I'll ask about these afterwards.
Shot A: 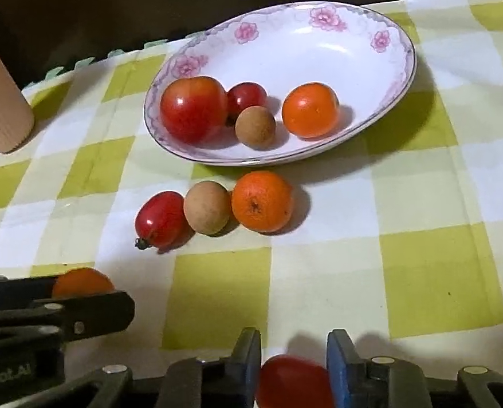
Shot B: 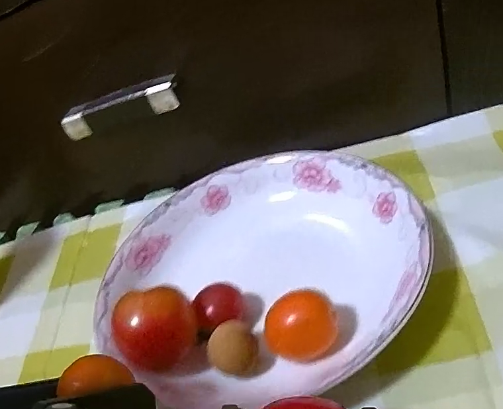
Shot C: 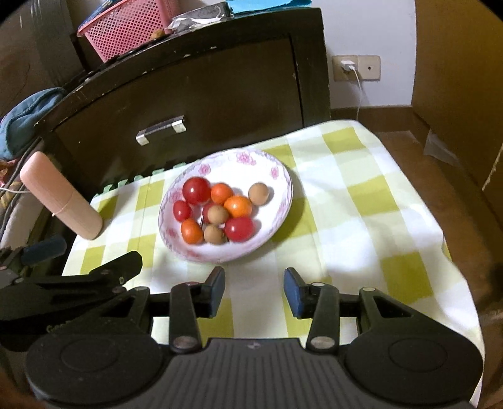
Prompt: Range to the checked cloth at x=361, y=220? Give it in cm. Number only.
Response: 25.6

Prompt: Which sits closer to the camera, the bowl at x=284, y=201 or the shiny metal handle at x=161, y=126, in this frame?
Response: bowl

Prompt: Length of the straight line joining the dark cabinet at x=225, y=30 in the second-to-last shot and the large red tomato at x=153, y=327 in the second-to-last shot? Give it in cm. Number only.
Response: 20.2

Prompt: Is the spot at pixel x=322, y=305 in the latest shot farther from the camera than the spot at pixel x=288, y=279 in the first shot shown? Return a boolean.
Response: False

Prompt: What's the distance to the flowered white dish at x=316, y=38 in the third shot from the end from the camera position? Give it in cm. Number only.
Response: 31.9

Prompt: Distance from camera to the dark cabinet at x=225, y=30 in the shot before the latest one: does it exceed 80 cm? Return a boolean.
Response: False

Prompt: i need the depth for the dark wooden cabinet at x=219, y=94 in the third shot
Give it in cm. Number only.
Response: 31.3

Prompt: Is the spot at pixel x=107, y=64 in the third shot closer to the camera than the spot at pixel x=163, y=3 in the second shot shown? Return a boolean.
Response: False

